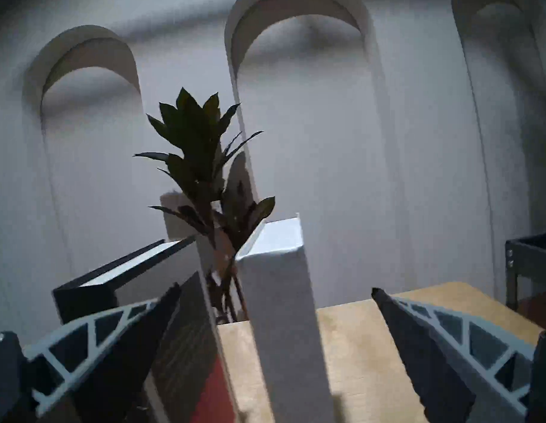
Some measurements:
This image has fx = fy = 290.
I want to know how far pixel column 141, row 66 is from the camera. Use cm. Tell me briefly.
Pixel column 141, row 66 sits 148.6 cm from the camera.

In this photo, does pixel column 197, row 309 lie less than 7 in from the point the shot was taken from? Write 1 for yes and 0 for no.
0

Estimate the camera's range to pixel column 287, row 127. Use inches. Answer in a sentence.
Along the camera's viewing axis, pixel column 287, row 127 is 66.4 in out.

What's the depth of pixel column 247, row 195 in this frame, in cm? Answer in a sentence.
The range from the camera to pixel column 247, row 195 is 152.9 cm.

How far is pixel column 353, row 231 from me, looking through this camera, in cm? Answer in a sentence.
From where the picture was taken, pixel column 353, row 231 is about 171.7 cm away.

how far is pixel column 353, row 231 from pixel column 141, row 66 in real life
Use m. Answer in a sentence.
The estimated distance from pixel column 353, row 231 to pixel column 141, row 66 is 1.499 m.

